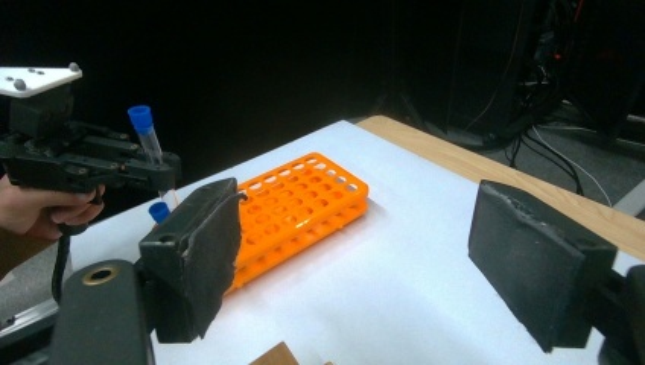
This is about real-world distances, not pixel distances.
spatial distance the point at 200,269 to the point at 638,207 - 1.666 metres
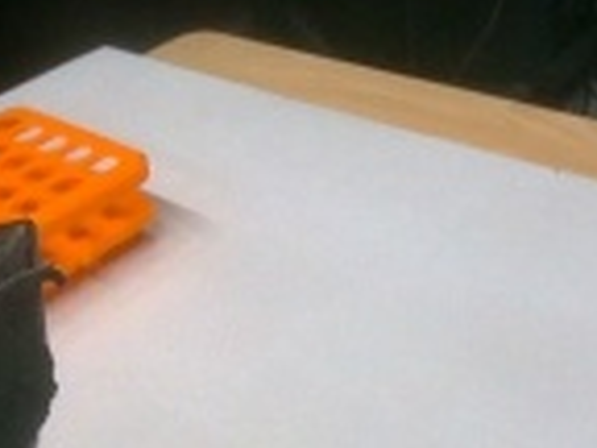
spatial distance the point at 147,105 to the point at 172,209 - 0.144 metres
